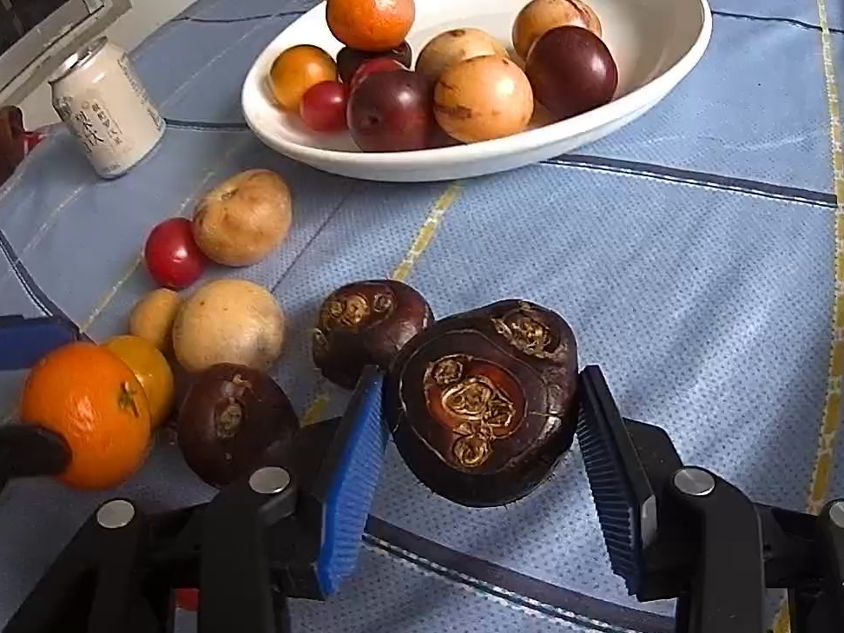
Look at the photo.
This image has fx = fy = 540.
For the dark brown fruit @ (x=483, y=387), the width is 1.6 inches.
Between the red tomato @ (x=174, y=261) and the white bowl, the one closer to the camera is the red tomato.
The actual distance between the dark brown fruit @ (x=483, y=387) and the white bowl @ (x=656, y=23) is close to 9.6 inches.
